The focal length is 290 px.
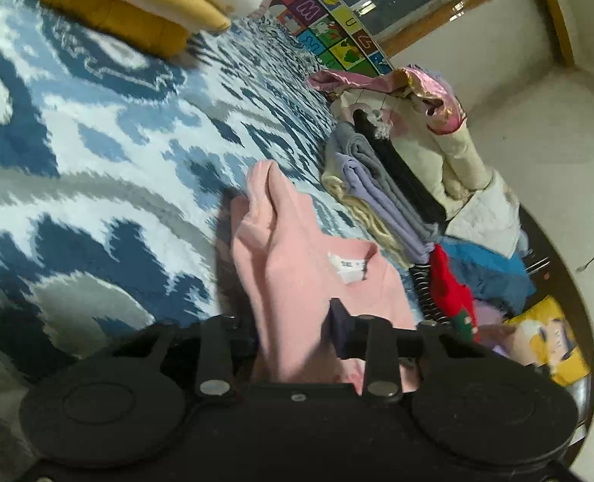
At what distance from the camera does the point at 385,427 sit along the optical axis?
0.05m

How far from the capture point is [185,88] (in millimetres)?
216

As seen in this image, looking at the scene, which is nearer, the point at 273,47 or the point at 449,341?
the point at 449,341

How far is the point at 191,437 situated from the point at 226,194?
162 millimetres

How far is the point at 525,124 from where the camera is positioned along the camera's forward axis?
4.204 feet

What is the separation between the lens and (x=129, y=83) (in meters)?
0.15

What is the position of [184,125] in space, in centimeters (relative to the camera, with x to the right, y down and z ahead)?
(-8.4, -8.6, 18.9)

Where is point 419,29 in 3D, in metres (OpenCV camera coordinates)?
(0.739, -1.279, 1.251)

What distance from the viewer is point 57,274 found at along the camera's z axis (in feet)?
0.24

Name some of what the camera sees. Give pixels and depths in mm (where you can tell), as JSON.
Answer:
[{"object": "pink sweater", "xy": [298, 268], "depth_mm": 143}, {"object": "red garment", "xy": [447, 287], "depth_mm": 450}, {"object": "white neck label", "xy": [347, 266]}]

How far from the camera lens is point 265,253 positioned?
14.4cm

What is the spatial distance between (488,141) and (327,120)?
55.40 inches

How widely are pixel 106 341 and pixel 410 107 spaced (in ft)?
3.09

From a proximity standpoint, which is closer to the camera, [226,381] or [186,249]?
[226,381]

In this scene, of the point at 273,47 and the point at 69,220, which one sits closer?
the point at 69,220

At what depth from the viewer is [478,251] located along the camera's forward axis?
87.0cm

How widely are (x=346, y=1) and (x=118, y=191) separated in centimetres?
165.3

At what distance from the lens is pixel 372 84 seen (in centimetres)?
86.2
